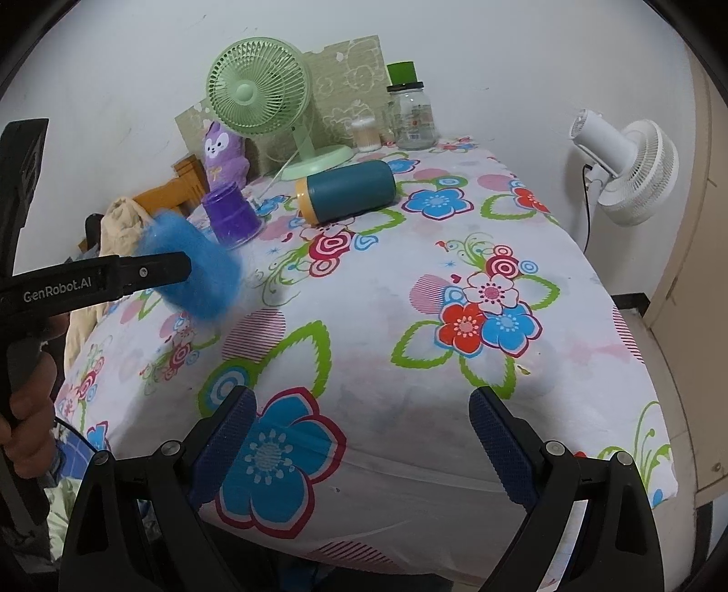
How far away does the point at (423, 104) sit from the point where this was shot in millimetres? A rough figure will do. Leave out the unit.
416

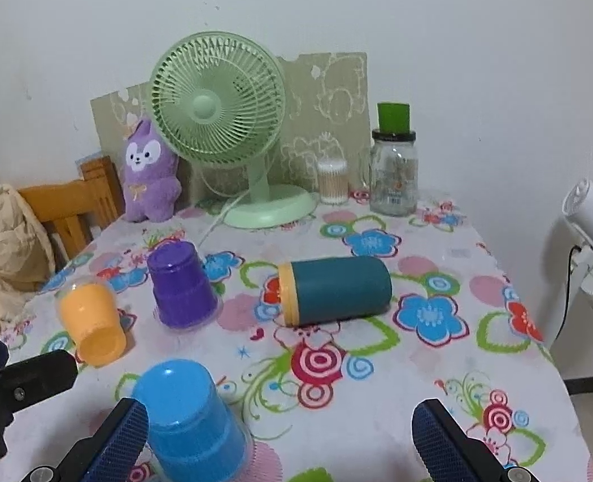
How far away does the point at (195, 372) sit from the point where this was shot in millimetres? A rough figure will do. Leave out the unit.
193

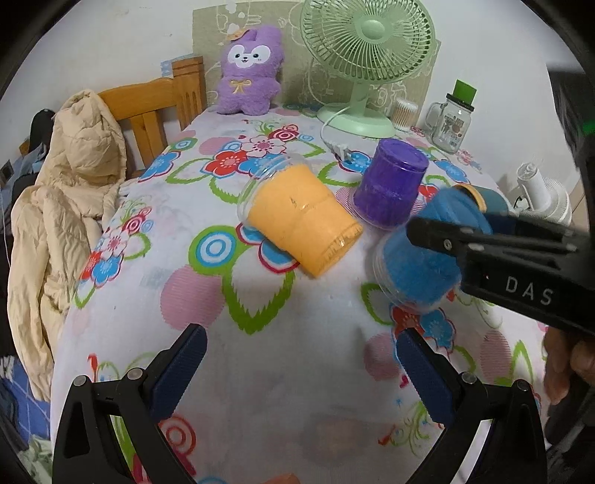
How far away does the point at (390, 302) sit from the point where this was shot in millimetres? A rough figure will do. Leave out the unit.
180

